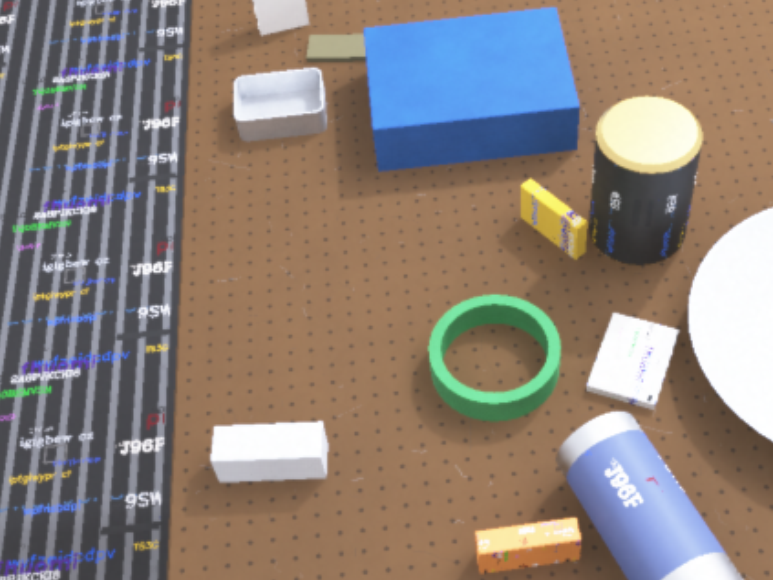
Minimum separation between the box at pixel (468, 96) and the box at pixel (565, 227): 2.3 in
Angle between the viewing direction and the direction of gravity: 38 degrees
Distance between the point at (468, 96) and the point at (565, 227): 5.6 in
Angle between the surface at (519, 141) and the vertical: 0 degrees
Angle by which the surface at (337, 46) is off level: 0 degrees
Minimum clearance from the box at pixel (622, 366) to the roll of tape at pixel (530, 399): 0.9 in
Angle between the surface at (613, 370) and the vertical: 90 degrees
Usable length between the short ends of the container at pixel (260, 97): 2.8 in
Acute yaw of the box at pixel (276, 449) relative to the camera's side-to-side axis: 0 degrees
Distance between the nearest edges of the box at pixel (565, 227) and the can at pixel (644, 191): 0.3 in
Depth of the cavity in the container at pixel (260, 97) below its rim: 0.9 in
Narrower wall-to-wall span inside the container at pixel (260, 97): 2.0 in
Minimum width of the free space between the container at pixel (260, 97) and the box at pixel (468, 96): 1.5 in
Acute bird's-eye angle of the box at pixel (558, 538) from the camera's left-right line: 6 degrees
